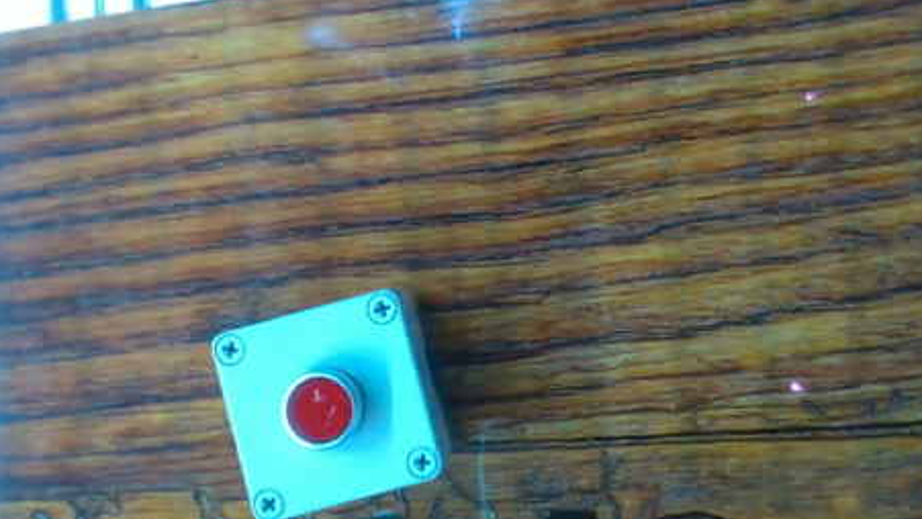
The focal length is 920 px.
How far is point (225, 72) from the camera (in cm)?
42.1
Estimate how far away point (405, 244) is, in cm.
41.5
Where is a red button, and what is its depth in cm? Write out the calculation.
Location: (317, 405)
Endpoints: (287, 410), (356, 410)
Apparent size = 356 - 287 = 69 px
Physical size ≈ 2.4 cm
Distance from the camera = focal length × physical size / apparent size = 920 × 2.4 / 69 = 32.0 cm
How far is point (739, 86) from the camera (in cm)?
40.9
